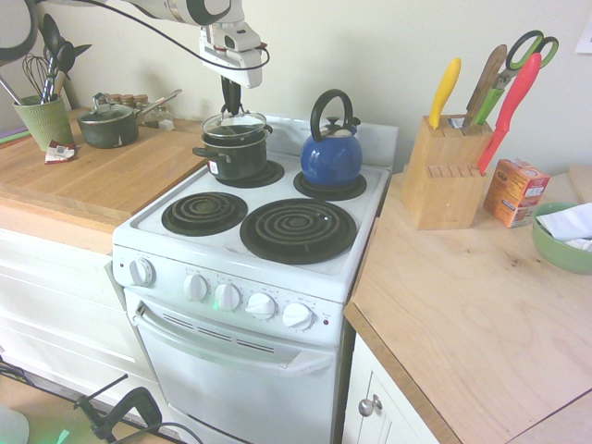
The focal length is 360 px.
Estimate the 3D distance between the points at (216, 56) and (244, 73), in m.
0.105
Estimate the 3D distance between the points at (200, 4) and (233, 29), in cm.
11.5
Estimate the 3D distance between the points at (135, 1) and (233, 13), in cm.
18.2
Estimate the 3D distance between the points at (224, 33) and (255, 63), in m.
0.083
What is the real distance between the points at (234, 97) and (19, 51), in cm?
52.5
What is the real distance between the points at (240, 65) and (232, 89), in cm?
8.1
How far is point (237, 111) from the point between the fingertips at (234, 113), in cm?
1.2
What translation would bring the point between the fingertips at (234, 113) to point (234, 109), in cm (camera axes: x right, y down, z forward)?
0.3, -0.3, -2.0
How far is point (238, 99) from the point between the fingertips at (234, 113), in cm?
4.3
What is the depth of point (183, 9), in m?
0.640
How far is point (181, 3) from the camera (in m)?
0.632
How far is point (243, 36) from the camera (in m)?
0.733
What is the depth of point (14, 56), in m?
0.367
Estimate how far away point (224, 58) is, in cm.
80.3
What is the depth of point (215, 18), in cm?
66.8
